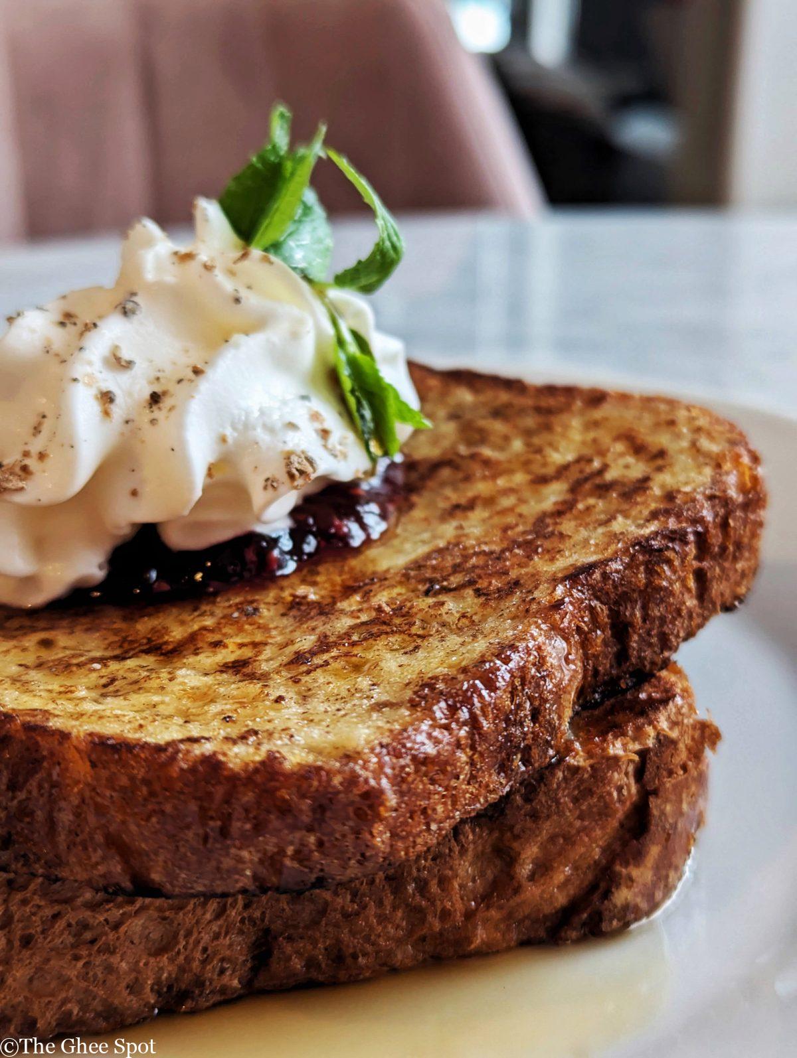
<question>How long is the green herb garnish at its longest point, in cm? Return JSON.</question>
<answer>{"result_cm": 5.0}</answer>
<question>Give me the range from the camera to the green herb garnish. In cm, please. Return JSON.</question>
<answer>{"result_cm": 24.6}</answer>
